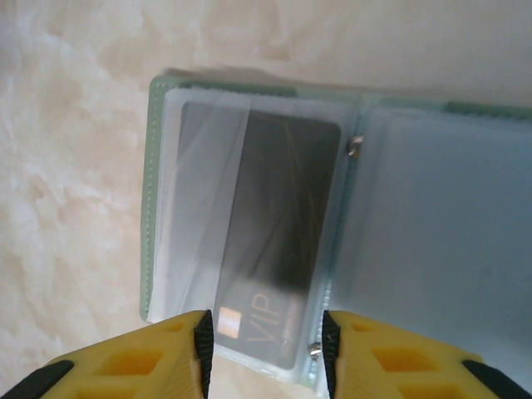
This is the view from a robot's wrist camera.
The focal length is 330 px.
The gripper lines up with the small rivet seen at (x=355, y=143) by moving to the right.
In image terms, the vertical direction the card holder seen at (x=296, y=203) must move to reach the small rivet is up.
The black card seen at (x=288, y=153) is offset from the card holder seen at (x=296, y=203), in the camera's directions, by 0.2 cm left, 1.5 cm up and 0.2 cm back.
